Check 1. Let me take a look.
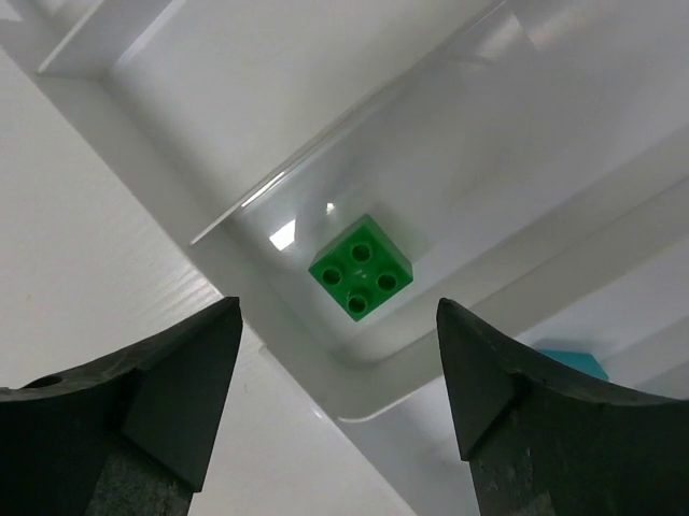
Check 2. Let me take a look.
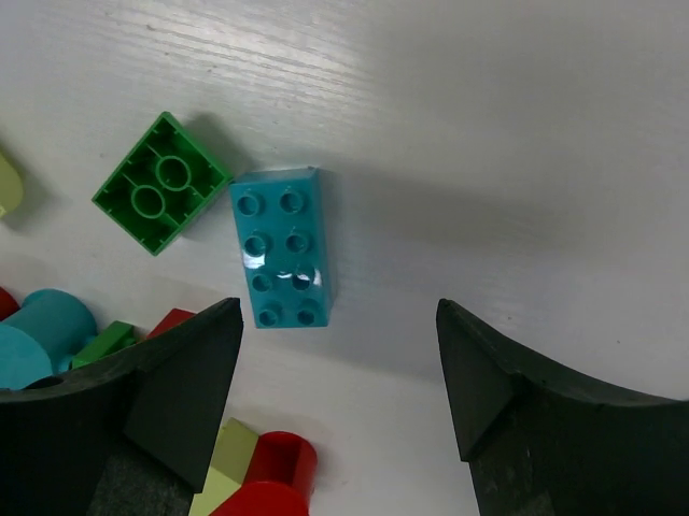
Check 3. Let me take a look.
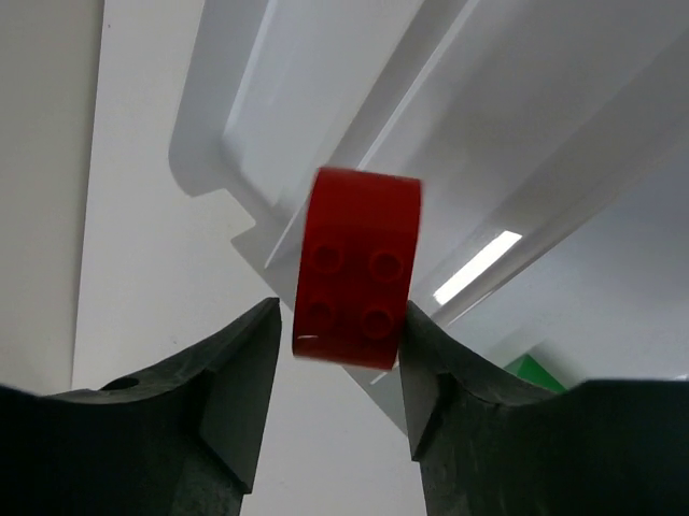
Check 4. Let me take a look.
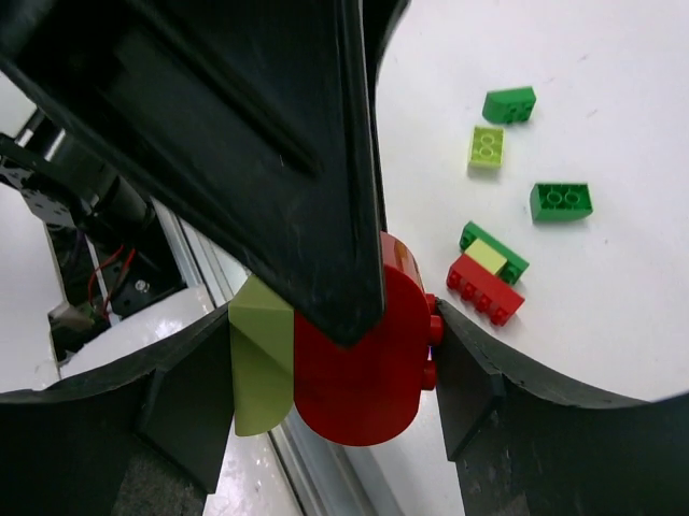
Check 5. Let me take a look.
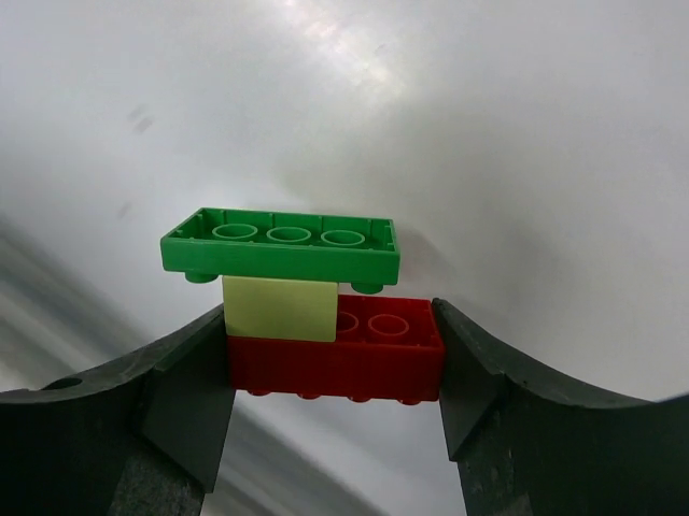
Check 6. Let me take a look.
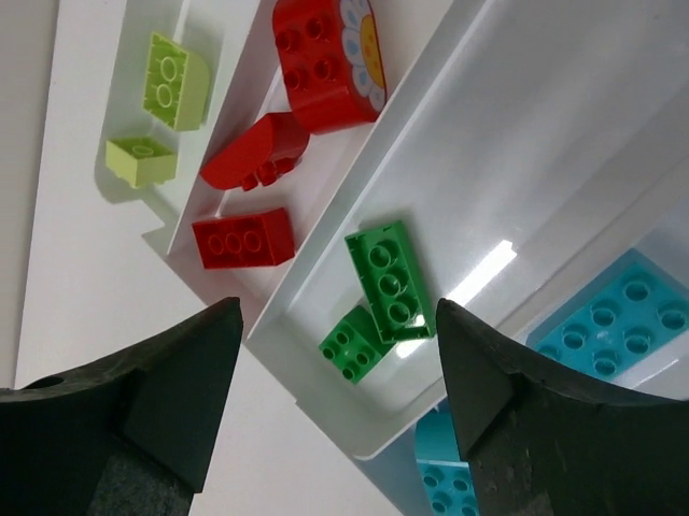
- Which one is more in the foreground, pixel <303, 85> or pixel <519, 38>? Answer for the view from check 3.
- pixel <519, 38>
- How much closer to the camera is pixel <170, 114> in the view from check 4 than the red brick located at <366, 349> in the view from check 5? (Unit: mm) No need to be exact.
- 41 mm
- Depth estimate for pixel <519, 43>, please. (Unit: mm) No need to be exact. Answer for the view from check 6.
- about 172 mm
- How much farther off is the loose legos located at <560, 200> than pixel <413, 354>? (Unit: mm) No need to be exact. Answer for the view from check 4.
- about 264 mm
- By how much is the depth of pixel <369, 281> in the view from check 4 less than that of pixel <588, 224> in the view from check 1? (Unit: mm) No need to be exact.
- 93 mm
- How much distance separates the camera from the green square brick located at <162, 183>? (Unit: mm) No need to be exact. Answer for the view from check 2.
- about 154 mm
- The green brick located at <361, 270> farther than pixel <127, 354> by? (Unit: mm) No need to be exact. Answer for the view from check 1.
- about 78 mm
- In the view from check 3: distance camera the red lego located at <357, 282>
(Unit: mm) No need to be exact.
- about 123 mm
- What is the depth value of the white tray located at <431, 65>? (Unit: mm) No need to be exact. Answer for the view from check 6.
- about 185 mm
